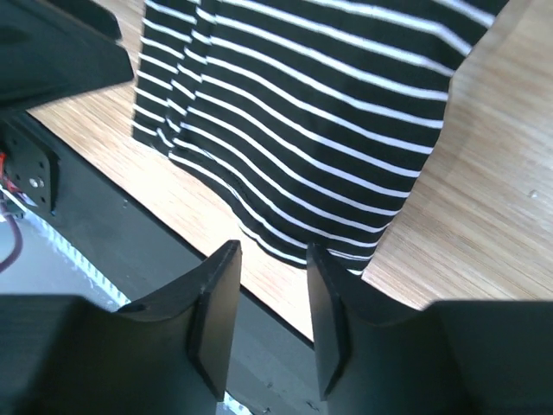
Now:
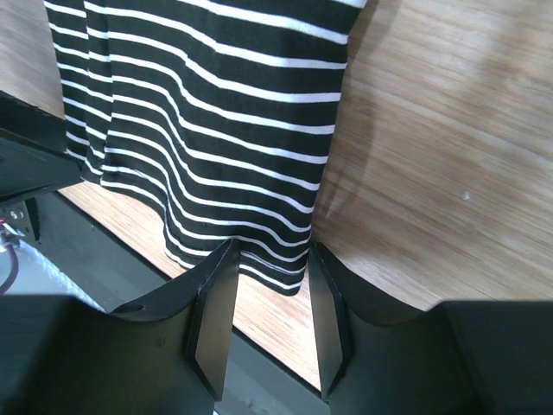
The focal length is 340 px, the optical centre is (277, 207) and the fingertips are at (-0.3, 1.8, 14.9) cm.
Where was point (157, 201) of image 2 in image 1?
[222, 182]
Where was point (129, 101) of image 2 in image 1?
[218, 84]
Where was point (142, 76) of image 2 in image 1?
[239, 63]
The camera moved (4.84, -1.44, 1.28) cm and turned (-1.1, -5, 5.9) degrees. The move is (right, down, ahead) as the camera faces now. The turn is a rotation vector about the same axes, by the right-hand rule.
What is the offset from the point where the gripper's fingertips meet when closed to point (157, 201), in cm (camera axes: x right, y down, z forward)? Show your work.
In image 1: (222, 182)
Lens distortion: small
With the camera's turn undone = (222, 182) rotated by (1.1, 5, -5.9) degrees = (249, 180)
Shift in x = 249 - 157 = 92 px
Pixels from centre = 249 - 277 = -28 px
Depth = (focal length × move right - pixels from centre × move ahead) / shift = (340 × 4.84 - (-28) × 1.28) / 92 = (1645.6 - (-35.84)) / 92 = 1681.44 / 92 = 18.3 cm
Right of the camera = (x - centre x) × depth / focal length = (157 - 277) × 18.3 / 340 = -6.5 cm
Down from the camera = (y - centre y) × depth / focal length = (201 - 207) × 18.3 / 340 = -0.3 cm
Offset = (right, down, depth) - fingertips = (-6.5, -0.3, 18.3) - (-0.3, 1.8, 14.9) = (-6.2, -2.1, 3.4) cm
Between the fingers? no
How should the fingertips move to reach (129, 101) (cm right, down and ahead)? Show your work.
In image 1: (218, 84)
Lens distortion: small
With the camera's turn undone = (218, 84) rotated by (1.1, 5, -5.9) degrees = (235, 83)
Shift in x = 235 - 129 = 106 px
Pixels from centre = 235 - 277 = -42 px
Depth = (focal length × move right - pixels from centre × move ahead) / shift = (340 × 4.84 - (-42) × 1.28) / 106 = (1645.6 - (-53.76)) / 106 = 1699.36 / 106 = 16.0 cm
Right of the camera = (x - centre x) × depth / focal length = (129 - 277) × 16.0 / 340 = -7.0 cm
Down from the camera = (y - centre y) × depth / focal length = (101 - 207) × 16.0 / 340 = -5.0 cm
Offset = (right, down, depth) - fingertips = (-7.0, -5.0, 16.0) - (-0.3, 1.8, 14.9) = (-6.7, -6.8, 1.1) cm
Between the fingers? no
